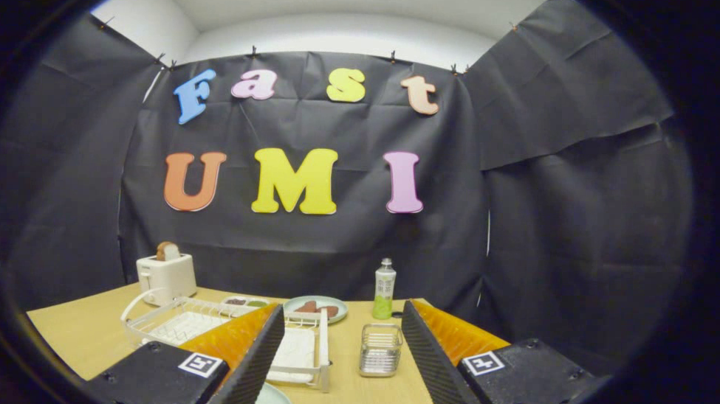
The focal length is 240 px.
The dish rack at column 300, row 347 sits 39.9cm from the camera.
Of pixel column 452, row 201 and pixel column 250, row 134, the lower depth value goes to pixel column 250, row 134.
Of pixel column 543, row 208 and pixel column 301, row 136, the one nearer the lens is pixel column 543, row 208.
Pixel column 456, row 177 lies at roughly 108.8cm from the camera.
